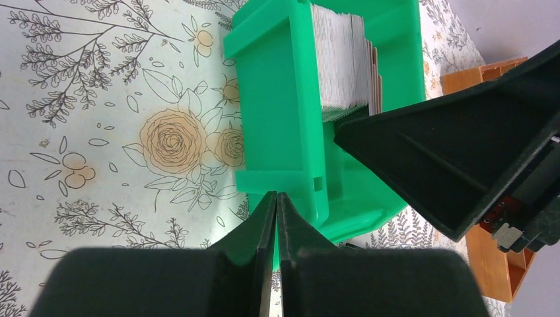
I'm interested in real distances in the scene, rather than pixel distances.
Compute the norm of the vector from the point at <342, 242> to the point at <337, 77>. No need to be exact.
Looks like 16 cm.
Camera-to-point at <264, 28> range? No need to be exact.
15 cm.
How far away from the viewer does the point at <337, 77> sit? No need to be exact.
Depth: 15 cm.
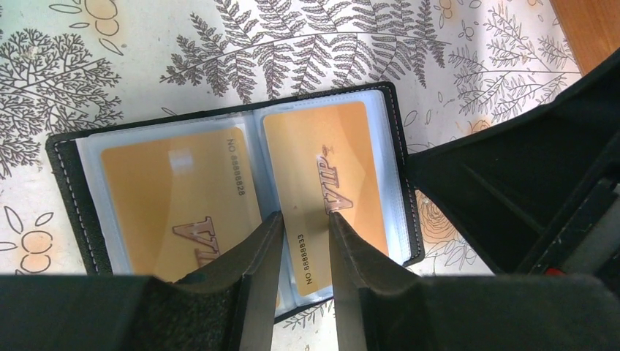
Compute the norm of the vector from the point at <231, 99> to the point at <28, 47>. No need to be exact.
Looks like 8 cm.
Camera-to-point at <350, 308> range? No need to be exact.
8 cm.
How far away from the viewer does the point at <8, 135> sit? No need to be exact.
Depth: 12 cm.
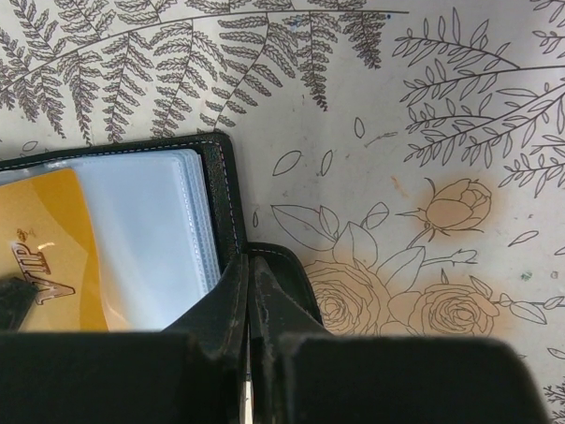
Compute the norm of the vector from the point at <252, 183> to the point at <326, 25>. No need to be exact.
Looks like 6 cm.
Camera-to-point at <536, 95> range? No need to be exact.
12 cm.
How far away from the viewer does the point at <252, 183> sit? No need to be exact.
Depth: 14 cm.
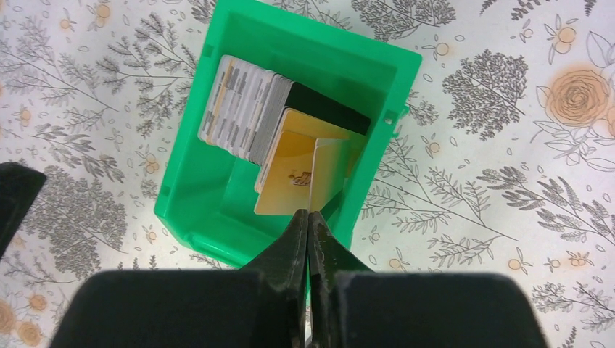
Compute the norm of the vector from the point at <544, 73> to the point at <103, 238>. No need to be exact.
Looks like 40 cm.
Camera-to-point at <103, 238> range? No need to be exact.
30 cm.
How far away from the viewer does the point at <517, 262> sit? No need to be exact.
Depth: 24 cm.
